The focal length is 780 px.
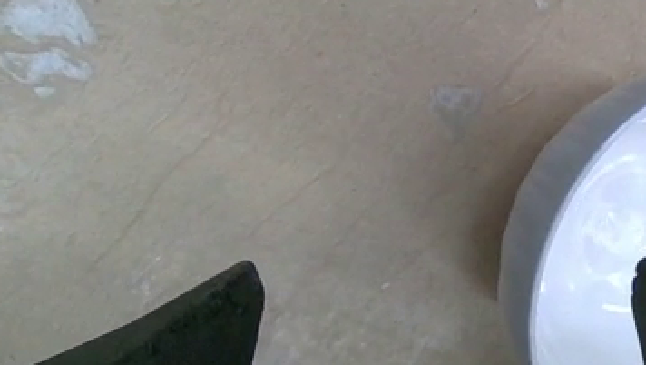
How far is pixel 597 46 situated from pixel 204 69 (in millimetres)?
117

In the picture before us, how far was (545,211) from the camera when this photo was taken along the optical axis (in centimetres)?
18.0

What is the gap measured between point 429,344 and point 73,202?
4.34 inches

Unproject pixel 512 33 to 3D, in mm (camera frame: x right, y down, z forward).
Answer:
(57, -45, 228)

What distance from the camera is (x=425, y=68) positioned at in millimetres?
227

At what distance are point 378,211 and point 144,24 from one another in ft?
0.27

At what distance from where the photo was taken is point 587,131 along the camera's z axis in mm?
185

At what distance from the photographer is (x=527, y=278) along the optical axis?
0.591ft

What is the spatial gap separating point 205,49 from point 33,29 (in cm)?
4.0

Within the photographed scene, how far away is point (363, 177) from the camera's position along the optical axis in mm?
232

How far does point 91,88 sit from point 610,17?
0.15 metres

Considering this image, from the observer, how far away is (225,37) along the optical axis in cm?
21.7

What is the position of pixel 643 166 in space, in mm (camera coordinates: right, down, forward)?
(102, -5, 236)

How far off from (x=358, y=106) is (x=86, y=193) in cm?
7.5

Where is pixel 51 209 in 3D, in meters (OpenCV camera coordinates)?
(-0.068, 0.007, 0.222)

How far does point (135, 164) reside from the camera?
0.22 metres

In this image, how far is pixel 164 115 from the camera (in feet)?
0.72

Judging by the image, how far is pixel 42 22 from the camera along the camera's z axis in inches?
8.28
